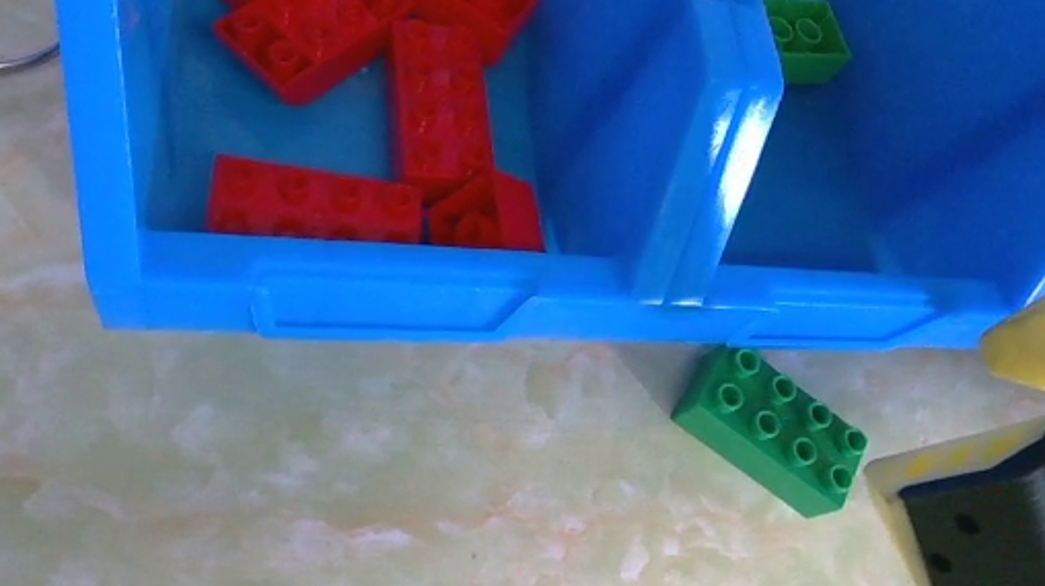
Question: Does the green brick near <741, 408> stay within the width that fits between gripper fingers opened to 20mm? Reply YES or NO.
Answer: NO.

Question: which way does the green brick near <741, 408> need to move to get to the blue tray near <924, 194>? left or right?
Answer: Right.

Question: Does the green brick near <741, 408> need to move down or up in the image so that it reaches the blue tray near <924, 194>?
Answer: Up.

